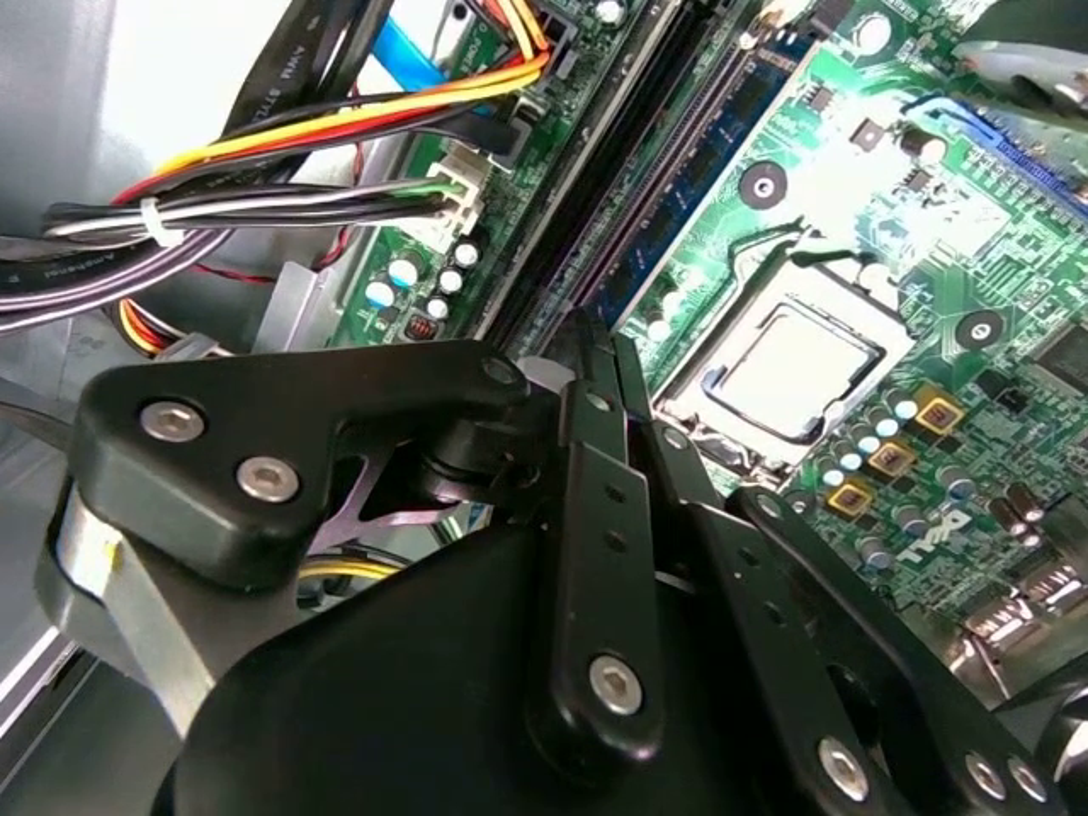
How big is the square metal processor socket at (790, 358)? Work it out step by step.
Actual size: about 6.0 cm
Endpoints: (723, 435), (866, 273)
Size in the image = sqrt((866 - 723)^2 + (435 - 273)^2) = 216 px
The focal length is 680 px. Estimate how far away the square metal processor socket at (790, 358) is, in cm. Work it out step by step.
Distance from the camera = focal length * actual size / size in the image = 680 * 6.0 / 216 = 18.9 cm
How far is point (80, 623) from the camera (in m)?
0.08
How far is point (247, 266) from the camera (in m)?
0.21
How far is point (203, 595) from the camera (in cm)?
6.9
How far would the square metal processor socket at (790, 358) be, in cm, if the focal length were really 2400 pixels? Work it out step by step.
Distance from the camera = focal length * actual size / size in the image = 2400 * 6.0 / 216 = 66.7 cm
